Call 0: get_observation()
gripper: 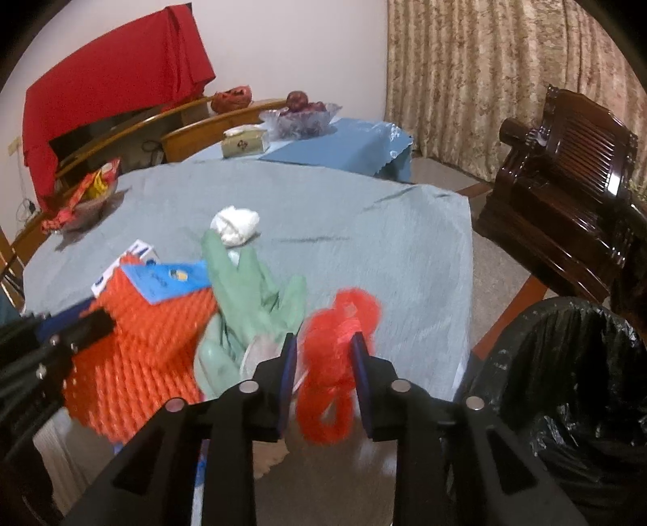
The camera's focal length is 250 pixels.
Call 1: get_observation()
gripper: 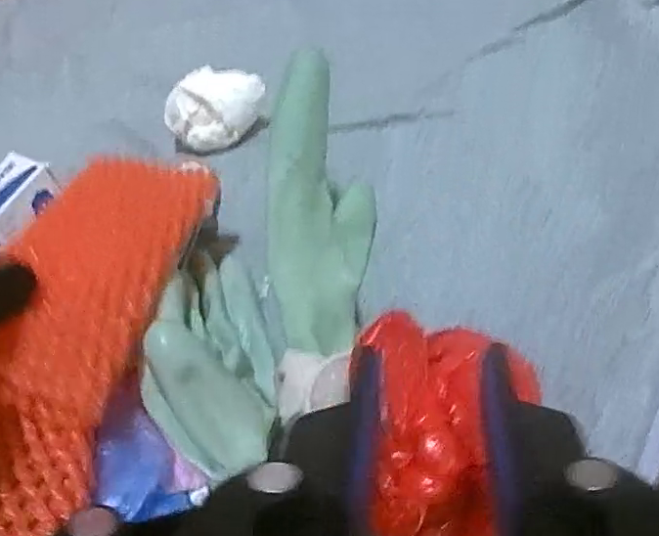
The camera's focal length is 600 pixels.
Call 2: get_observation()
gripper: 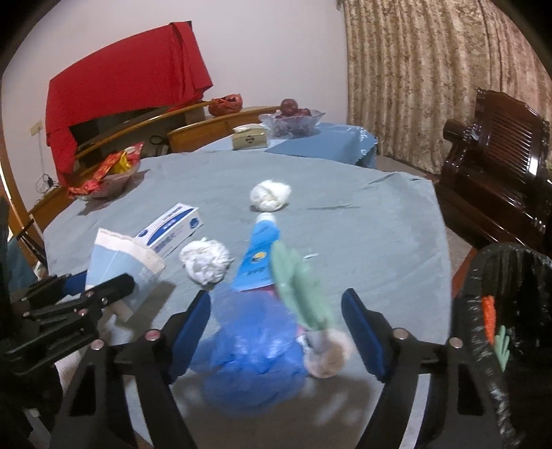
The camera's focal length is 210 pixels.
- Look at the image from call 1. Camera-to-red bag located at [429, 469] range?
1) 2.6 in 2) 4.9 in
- 2)
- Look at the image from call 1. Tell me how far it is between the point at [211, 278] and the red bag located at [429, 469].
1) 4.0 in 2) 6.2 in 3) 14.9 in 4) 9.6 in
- 2)
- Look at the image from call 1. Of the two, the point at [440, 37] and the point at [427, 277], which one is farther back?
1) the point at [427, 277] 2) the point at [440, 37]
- 2)
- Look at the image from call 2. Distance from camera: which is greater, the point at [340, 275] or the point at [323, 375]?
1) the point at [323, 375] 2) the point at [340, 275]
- 2)
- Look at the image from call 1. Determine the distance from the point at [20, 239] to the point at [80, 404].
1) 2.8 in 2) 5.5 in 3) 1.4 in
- 1)
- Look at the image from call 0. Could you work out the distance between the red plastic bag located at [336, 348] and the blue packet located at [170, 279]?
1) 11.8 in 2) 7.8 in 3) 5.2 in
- 3)
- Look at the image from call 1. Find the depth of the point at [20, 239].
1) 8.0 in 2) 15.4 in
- 1)
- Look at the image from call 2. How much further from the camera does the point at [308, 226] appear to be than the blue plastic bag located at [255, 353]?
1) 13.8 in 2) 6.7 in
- 2)
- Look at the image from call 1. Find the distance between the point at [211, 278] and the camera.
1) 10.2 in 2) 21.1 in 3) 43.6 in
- 1)
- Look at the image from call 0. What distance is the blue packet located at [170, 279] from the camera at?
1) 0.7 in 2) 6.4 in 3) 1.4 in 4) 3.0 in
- 2)
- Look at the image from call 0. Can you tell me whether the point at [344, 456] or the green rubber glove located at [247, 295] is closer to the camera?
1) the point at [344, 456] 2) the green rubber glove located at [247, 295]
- 1)
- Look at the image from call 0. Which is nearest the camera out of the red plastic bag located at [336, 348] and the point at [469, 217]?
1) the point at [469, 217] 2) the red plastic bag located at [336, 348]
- 2)
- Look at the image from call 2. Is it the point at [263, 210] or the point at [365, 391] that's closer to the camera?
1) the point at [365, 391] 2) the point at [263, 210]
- 1)
